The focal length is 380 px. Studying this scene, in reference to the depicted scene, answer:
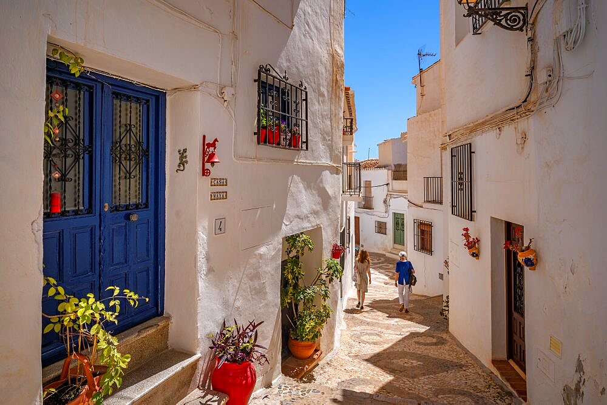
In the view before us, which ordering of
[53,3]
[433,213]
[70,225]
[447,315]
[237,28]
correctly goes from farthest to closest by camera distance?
[433,213] > [447,315] > [237,28] > [70,225] > [53,3]

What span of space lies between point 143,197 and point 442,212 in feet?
37.6

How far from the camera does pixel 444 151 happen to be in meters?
10.3

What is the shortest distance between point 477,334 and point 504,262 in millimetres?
1527

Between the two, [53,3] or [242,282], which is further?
[242,282]

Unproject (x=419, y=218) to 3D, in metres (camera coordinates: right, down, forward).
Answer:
(4.53, 0.63, 14.99)

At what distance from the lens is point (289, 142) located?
5.56 meters

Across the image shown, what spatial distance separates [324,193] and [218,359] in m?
3.68

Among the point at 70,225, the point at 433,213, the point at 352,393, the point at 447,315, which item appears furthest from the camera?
the point at 433,213

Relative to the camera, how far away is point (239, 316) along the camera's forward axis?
4.45m

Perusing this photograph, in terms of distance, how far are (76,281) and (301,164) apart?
142 inches

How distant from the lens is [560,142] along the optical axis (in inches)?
160

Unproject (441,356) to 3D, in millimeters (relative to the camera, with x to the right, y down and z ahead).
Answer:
(2511, 2809, 6992)

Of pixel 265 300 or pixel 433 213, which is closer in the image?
pixel 265 300

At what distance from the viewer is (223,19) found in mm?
4059

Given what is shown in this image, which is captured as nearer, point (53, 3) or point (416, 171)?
point (53, 3)

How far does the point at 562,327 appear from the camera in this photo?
4.06 metres

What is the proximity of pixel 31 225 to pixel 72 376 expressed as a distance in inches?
42.9

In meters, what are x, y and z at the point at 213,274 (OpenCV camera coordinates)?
(-0.93, 0.74, 3.98)

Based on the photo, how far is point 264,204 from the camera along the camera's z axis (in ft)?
16.1

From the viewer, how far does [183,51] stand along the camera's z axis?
3559 mm

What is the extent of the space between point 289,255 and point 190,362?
8.61 feet

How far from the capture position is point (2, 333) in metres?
2.25
